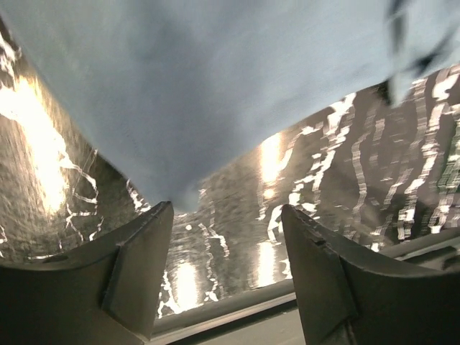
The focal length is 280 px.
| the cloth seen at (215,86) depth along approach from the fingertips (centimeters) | 7.9 |
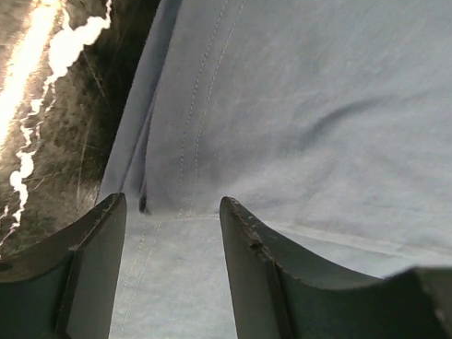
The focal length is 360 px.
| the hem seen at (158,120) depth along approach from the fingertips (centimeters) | 2.6 |
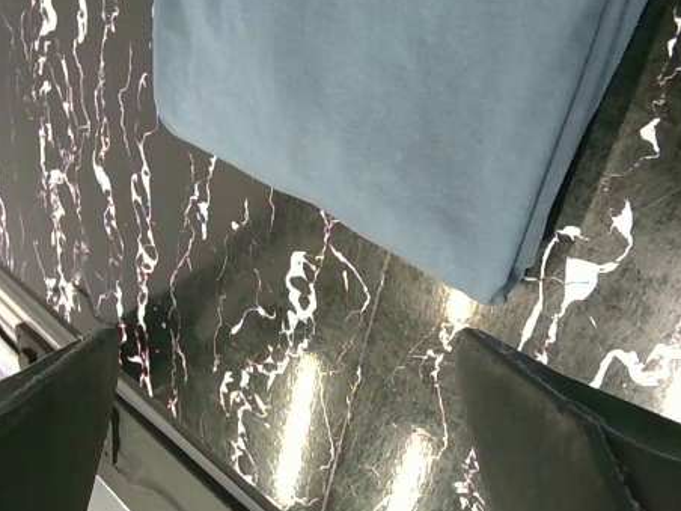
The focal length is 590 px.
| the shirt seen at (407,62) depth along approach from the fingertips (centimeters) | 13.2 |
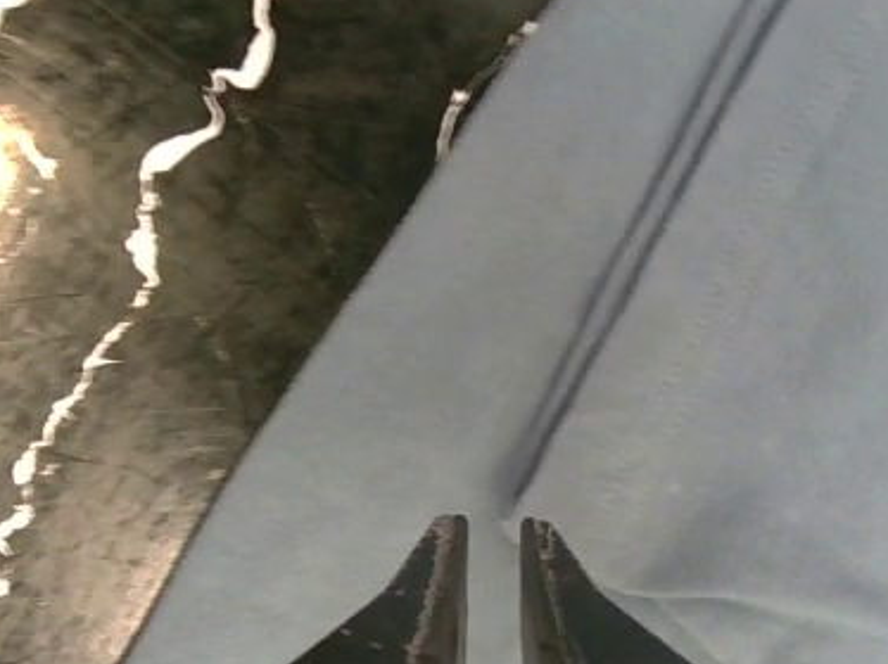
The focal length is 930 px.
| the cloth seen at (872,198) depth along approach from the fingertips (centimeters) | 6.1 |
